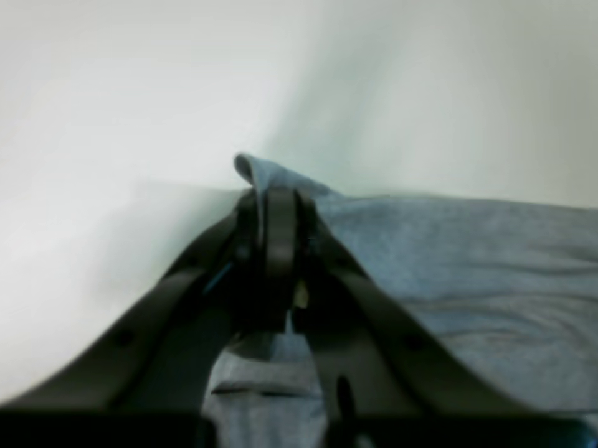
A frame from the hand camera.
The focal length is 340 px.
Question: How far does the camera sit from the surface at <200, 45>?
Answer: 15.8 centimetres

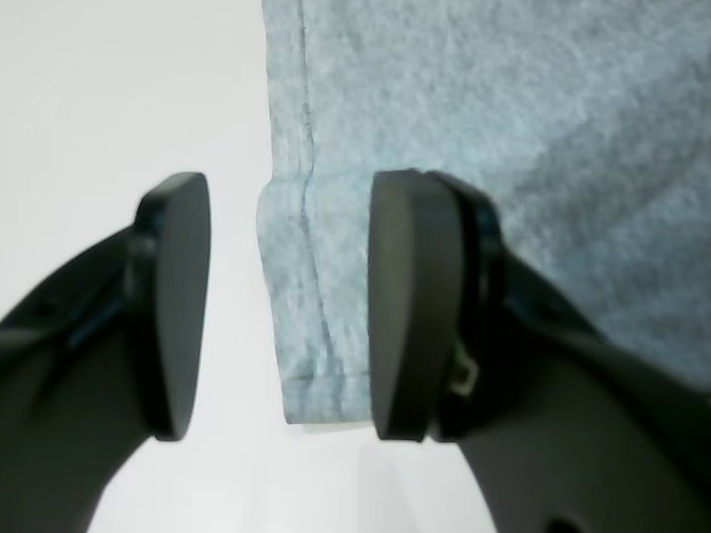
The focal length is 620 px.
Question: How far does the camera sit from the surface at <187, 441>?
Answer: 21.7 centimetres

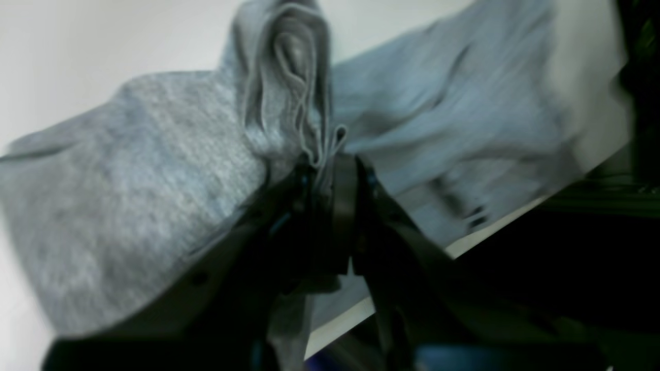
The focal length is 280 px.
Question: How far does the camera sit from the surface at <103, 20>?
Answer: 13.9 centimetres

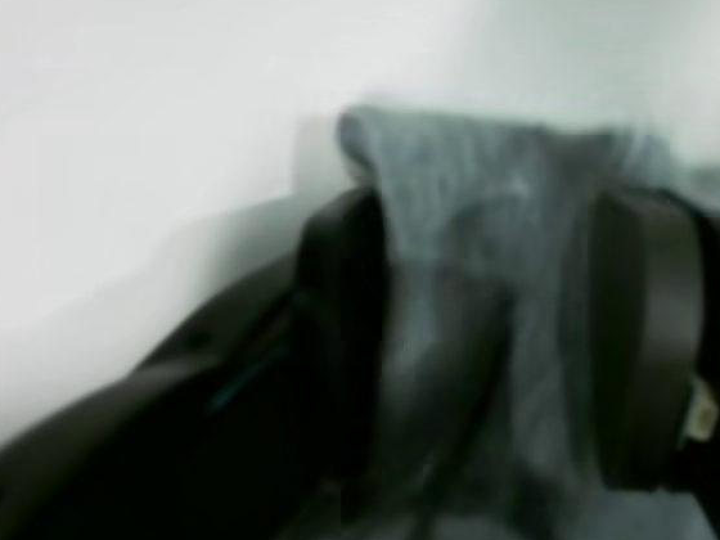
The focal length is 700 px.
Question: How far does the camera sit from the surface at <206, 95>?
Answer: 11.8 centimetres

